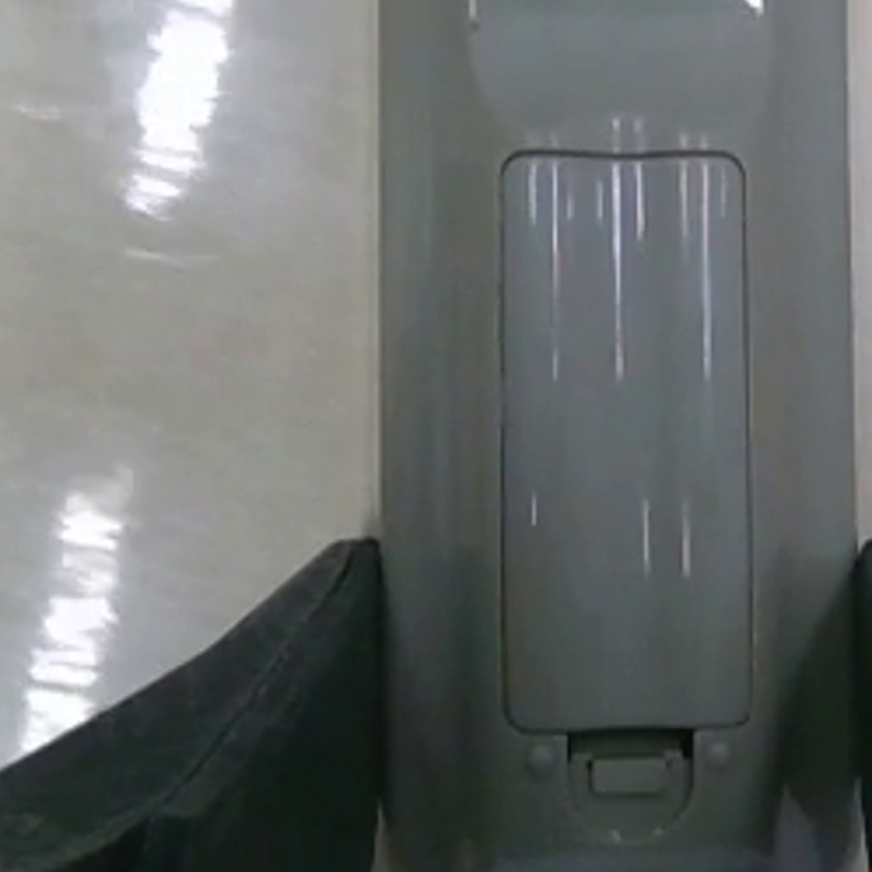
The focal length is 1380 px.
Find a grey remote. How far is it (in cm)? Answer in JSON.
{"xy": [611, 71], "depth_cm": 13.4}
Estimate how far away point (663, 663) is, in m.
0.130
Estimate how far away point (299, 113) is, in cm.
15.3
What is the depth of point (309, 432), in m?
0.152
